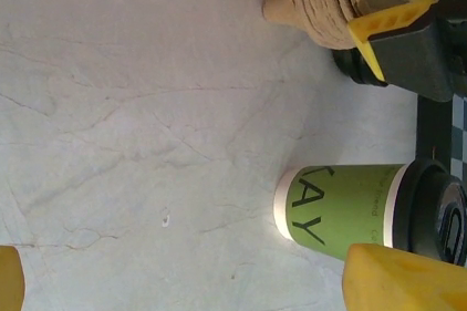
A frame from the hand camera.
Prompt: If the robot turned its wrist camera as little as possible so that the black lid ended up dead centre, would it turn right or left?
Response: right

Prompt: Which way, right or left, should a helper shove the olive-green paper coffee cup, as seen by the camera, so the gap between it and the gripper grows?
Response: right

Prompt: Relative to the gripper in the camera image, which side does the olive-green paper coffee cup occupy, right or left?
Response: right

